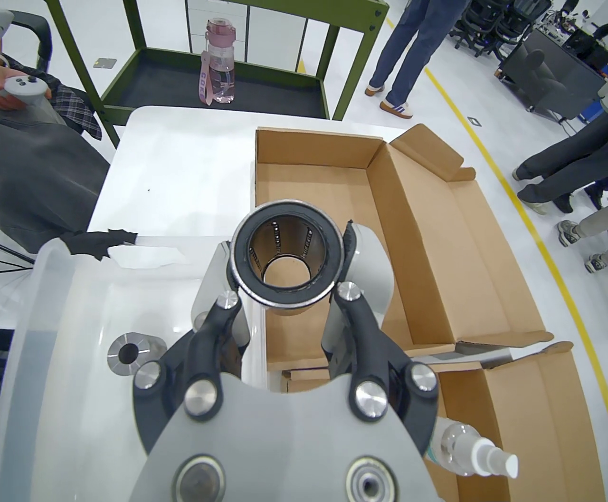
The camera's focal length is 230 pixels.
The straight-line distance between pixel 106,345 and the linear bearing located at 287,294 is 27.0cm.
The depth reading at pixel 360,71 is 50.2cm.
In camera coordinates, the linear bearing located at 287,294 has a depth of 10.1cm.
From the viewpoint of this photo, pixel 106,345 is 24.4cm away.
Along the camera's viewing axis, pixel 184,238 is 21.2cm out.
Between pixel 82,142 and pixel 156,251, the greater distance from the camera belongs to pixel 82,142.
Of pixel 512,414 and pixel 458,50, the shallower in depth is pixel 512,414.
